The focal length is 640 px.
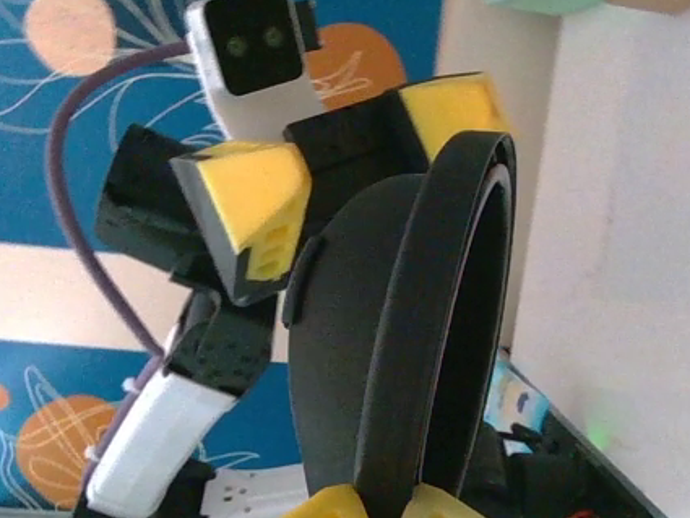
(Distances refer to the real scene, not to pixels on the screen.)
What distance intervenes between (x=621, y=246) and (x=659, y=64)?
5.87 inches

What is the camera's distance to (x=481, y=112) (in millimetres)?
255

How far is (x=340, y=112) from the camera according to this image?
0.999 feet

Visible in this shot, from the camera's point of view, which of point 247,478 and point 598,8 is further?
point 598,8

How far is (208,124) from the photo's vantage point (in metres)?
0.787

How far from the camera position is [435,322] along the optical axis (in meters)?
0.081

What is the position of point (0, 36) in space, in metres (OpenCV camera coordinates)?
(-0.396, -0.255, 0.766)

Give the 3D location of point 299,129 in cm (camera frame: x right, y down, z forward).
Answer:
(-2.0, -5.9, 29.7)

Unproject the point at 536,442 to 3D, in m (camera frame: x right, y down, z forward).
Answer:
(0.193, 0.185, 0.623)

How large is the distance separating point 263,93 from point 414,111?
0.069 metres

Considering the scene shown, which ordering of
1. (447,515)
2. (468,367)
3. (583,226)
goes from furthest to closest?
(583,226) → (468,367) → (447,515)

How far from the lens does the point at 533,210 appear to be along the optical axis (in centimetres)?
76.3

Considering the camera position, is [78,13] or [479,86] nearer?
[479,86]

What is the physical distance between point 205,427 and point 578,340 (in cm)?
35.7

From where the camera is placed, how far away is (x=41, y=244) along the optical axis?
2.626ft

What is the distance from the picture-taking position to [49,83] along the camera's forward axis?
2.545 ft

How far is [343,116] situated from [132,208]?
12.7cm

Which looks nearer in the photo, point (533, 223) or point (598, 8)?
point (598, 8)

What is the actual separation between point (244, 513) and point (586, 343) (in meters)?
0.341

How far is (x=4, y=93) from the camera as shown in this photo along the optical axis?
0.775 m

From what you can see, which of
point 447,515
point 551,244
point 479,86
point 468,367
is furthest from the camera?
point 551,244

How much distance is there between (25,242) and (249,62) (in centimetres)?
62.3

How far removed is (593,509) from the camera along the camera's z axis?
51.0 cm
